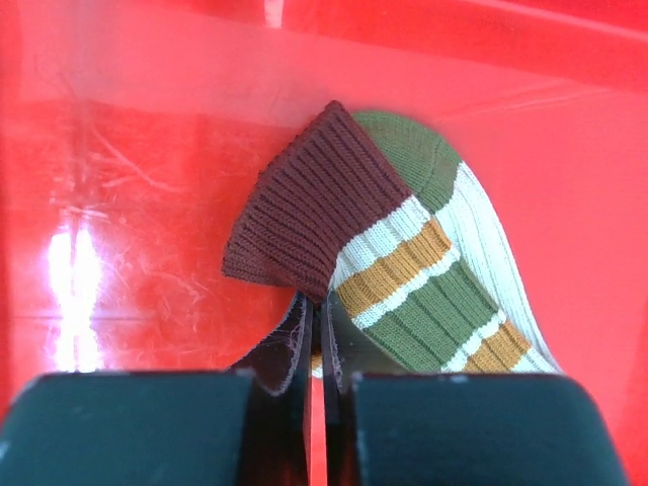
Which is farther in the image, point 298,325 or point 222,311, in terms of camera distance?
point 222,311

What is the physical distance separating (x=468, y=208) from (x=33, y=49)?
15.5 cm

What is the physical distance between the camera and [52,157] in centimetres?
12.5

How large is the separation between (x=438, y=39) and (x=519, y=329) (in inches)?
4.85

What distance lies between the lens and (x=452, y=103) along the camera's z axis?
152 mm

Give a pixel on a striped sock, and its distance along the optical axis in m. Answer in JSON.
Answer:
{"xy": [426, 284], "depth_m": 0.153}

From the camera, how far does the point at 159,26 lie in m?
0.125

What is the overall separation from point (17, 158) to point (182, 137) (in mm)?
51

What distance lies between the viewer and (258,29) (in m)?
0.132

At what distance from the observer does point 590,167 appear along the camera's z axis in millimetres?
172

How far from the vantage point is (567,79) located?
162 mm

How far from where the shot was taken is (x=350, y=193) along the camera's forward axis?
140 mm

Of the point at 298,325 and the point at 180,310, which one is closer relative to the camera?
the point at 298,325

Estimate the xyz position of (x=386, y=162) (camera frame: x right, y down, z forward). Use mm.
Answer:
(23, -29, 140)

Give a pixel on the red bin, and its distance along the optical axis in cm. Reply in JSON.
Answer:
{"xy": [123, 204], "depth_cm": 13.3}

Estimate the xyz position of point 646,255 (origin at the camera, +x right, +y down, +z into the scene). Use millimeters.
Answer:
(156, 6, 189)

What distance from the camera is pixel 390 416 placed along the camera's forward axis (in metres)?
0.032

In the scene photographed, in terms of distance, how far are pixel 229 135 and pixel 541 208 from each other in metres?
0.133
